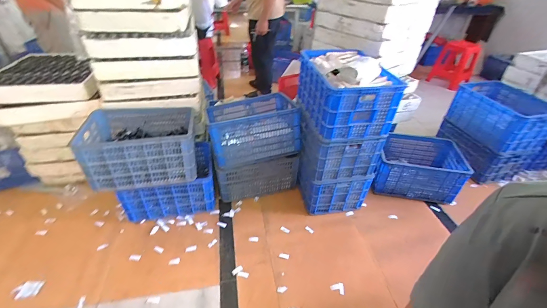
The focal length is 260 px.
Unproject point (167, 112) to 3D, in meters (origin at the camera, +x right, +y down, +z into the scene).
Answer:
(-0.544, -0.212, 1.351)

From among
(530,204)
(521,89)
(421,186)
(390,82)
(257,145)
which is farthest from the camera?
(521,89)

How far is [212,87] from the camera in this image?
2.242 meters

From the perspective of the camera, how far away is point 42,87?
1.211 meters

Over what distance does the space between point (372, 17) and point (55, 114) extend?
1622 millimetres

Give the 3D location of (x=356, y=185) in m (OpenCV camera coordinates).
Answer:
(0.428, 0.164, 1.359)

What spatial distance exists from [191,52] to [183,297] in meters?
1.085

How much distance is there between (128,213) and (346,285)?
1085 millimetres

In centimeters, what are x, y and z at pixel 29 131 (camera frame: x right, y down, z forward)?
(-121.2, -10.9, 130.9)

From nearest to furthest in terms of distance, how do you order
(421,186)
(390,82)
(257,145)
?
(390,82) < (257,145) < (421,186)

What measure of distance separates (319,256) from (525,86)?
1.724 metres

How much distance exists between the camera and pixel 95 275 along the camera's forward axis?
1137mm

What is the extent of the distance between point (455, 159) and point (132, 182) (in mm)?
1691

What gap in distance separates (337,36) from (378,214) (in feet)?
3.333

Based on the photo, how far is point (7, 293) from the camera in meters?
1.089

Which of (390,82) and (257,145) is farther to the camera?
(257,145)

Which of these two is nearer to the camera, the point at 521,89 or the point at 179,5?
the point at 179,5

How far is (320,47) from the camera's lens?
168.9cm

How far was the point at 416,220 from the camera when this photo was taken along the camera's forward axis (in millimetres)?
1384

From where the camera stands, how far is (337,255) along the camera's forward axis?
124.4 cm

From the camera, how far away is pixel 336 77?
3.717ft

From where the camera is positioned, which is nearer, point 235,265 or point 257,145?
point 235,265

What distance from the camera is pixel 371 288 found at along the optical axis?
43.96 inches
